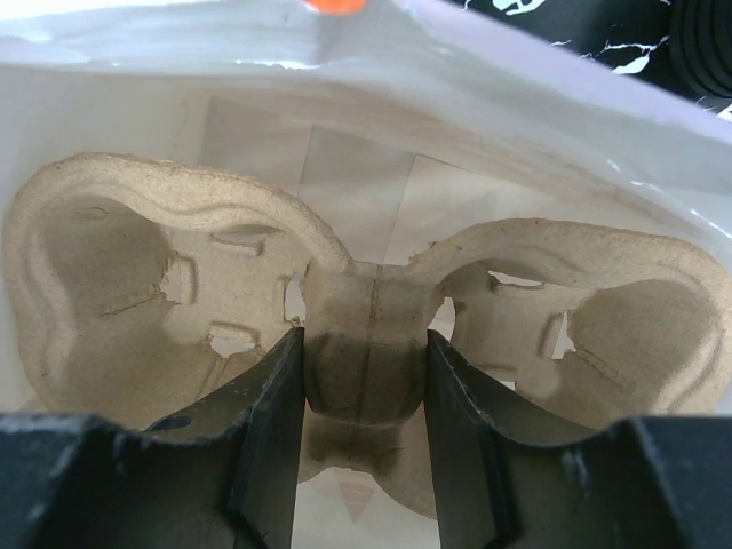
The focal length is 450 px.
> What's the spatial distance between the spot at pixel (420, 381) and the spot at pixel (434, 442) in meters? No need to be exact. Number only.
0.02
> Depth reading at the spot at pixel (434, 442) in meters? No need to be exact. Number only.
0.11
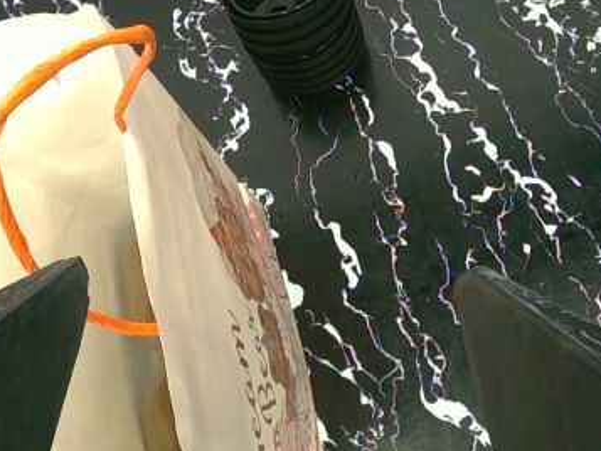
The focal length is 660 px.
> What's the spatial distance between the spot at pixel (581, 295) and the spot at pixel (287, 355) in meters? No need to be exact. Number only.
0.20
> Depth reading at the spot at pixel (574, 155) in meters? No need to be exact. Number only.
0.47
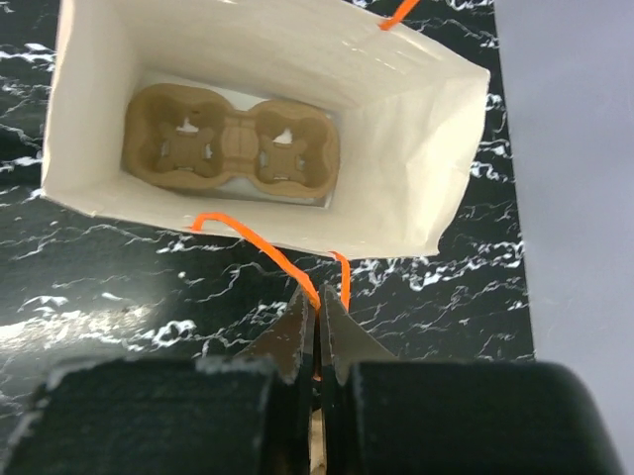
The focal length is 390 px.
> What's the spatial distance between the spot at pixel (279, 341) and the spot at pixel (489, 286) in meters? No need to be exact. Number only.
0.56
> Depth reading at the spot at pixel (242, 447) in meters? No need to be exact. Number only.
0.03
